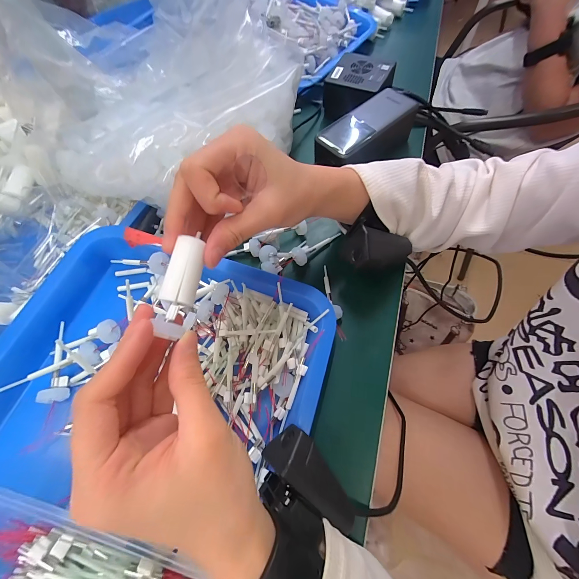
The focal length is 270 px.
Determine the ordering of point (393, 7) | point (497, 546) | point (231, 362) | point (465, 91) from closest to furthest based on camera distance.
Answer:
point (231, 362)
point (497, 546)
point (393, 7)
point (465, 91)

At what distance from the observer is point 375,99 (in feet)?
1.080

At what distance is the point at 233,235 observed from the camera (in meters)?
0.173

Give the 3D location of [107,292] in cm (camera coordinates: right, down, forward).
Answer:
(-18.6, 0.3, 27.2)

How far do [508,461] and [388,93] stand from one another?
445mm

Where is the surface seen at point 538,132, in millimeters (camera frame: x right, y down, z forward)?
(529, -334, 564)

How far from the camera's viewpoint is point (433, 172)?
255 mm

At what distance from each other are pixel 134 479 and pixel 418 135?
466mm

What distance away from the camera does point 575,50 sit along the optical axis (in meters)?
0.509

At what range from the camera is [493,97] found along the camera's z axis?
2.060 feet

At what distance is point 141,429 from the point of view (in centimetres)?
14.3

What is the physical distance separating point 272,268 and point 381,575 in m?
0.257

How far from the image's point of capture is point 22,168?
0.313 meters

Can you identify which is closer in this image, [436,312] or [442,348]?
[442,348]

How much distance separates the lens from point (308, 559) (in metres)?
0.139

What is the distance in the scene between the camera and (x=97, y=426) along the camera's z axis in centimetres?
11.5

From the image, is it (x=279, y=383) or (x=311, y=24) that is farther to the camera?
(x=311, y=24)

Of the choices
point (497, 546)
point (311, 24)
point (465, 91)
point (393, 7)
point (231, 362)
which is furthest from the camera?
point (465, 91)

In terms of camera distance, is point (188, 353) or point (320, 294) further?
point (320, 294)

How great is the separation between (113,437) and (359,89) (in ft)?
1.418

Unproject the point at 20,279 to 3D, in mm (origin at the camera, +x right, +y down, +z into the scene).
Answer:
(-285, -11, 281)

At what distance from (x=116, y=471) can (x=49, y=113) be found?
400 millimetres

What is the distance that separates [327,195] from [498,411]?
31.7 cm
